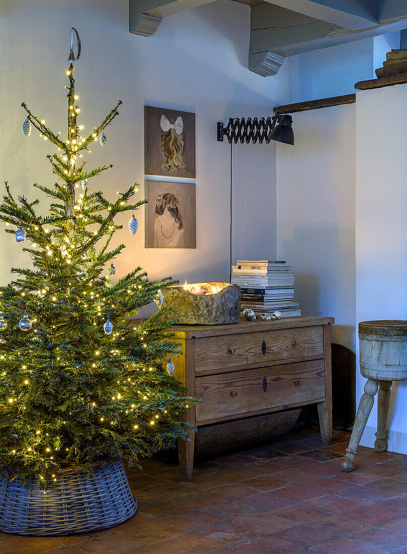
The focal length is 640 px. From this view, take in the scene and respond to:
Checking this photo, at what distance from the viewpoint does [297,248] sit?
182 inches

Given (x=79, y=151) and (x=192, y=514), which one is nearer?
(x=192, y=514)

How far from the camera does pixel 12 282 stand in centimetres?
271

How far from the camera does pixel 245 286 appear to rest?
390 centimetres

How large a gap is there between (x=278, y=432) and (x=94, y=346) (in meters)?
1.73

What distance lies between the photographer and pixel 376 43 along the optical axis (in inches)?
185

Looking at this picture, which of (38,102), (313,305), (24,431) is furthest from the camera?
(313,305)

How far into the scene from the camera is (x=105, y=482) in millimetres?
2680

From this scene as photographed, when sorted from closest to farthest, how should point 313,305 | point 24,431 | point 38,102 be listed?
1. point 24,431
2. point 38,102
3. point 313,305

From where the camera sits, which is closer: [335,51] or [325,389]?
[325,389]

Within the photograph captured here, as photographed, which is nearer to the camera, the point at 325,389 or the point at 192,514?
the point at 192,514

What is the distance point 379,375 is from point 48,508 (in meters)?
1.80

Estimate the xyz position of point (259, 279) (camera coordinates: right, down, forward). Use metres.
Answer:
(0.34, 0.02, 3.84)

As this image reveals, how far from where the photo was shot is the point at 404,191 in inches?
145

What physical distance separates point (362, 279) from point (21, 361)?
7.19ft

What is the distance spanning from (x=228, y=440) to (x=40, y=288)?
159cm

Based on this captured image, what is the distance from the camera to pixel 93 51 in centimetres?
360

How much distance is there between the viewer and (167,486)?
10.5 feet

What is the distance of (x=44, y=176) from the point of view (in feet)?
11.1

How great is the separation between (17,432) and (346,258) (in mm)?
2580

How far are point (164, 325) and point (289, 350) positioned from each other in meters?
1.08

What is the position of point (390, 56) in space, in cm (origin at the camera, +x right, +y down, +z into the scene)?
(110, -130, 374)

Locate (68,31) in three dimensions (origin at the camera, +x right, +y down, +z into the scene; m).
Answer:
(-0.74, -1.34, 3.49)
